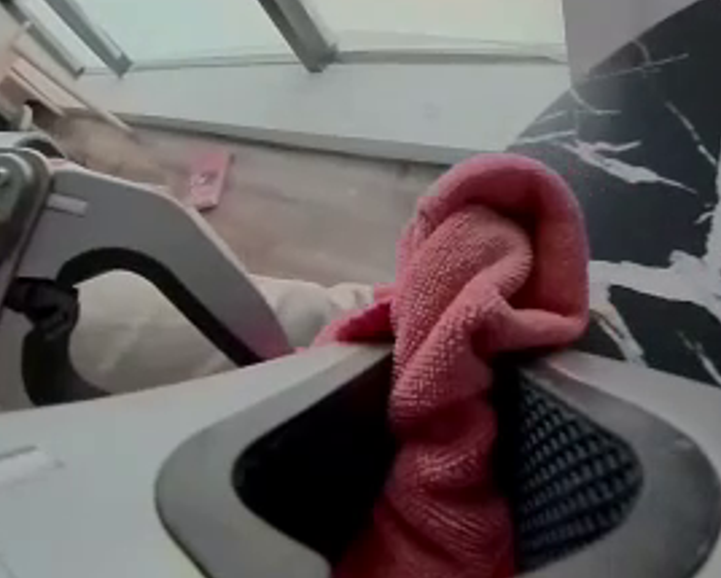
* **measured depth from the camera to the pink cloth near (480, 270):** 9.4 cm
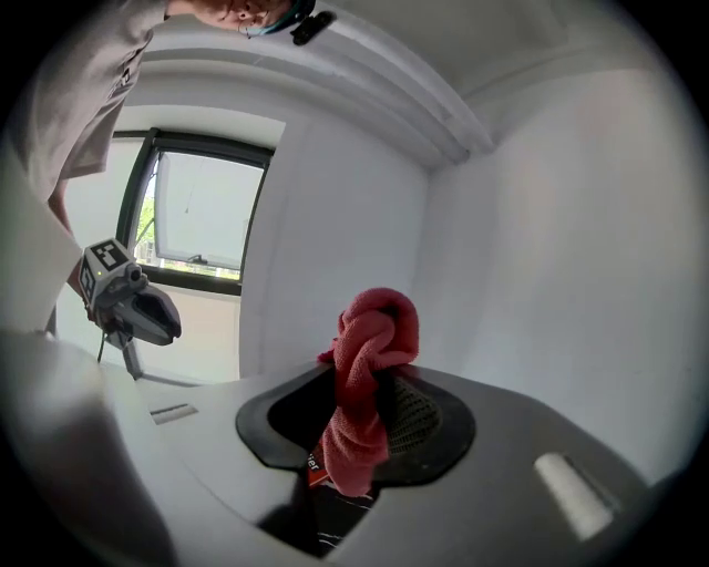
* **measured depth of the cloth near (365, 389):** 8.2 cm
